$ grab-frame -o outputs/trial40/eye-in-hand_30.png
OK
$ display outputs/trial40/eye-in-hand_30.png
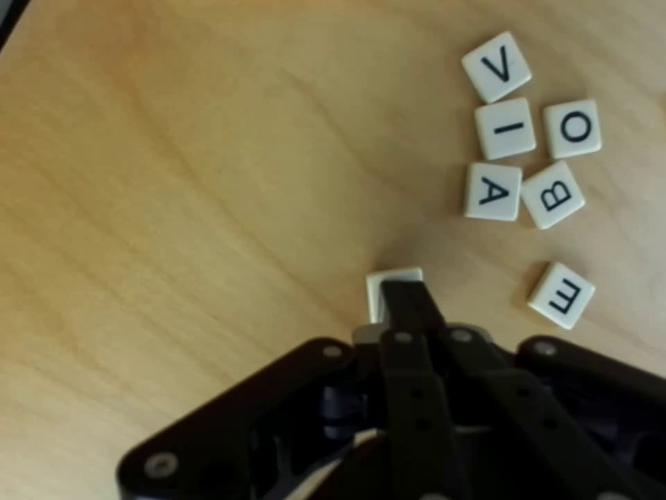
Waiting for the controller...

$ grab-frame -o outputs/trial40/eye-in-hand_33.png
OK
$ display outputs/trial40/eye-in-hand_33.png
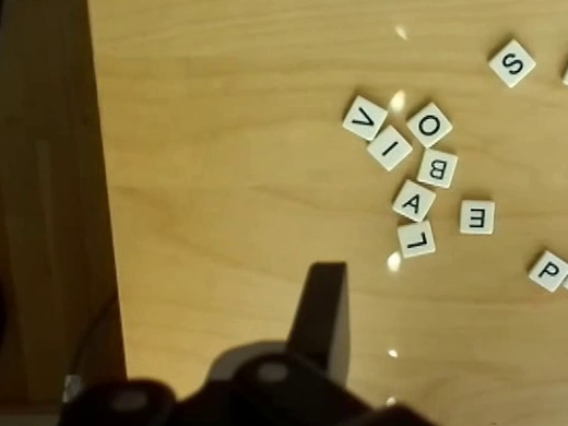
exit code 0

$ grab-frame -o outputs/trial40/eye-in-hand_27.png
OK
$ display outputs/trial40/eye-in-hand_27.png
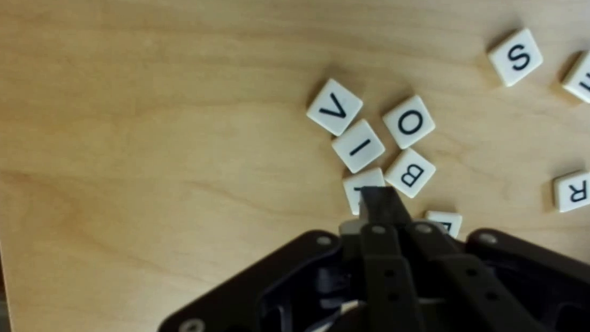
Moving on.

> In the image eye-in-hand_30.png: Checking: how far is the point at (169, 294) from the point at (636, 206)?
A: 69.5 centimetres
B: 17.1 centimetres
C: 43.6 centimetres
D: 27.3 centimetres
B
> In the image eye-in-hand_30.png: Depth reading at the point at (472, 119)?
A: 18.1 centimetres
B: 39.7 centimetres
A
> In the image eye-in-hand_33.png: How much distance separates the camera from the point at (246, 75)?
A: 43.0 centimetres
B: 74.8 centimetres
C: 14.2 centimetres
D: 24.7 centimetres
A
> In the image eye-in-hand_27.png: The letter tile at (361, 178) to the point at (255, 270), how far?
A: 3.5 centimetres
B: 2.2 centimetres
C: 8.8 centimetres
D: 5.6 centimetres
C
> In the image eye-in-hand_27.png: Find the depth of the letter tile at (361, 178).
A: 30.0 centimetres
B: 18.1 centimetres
B
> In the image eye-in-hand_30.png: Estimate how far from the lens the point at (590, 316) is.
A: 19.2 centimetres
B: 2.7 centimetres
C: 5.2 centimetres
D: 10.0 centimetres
A
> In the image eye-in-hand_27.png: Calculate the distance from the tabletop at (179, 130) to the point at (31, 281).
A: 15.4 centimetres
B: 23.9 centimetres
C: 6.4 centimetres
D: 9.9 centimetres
D
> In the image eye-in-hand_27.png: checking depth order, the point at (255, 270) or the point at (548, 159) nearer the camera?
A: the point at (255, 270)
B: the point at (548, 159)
A
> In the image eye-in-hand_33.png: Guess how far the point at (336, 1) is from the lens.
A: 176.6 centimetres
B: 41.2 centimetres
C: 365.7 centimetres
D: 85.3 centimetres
B
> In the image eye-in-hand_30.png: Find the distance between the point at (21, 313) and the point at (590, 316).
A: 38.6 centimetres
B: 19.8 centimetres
B
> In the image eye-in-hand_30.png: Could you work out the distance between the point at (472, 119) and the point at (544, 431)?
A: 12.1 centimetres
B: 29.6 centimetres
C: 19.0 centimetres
A
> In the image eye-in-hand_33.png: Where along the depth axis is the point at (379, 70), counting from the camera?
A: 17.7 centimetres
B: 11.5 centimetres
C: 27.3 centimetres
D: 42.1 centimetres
D
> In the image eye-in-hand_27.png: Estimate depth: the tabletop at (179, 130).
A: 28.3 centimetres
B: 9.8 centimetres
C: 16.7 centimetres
C
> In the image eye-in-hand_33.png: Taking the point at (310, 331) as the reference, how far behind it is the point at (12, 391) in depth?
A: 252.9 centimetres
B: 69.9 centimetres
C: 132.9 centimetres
C
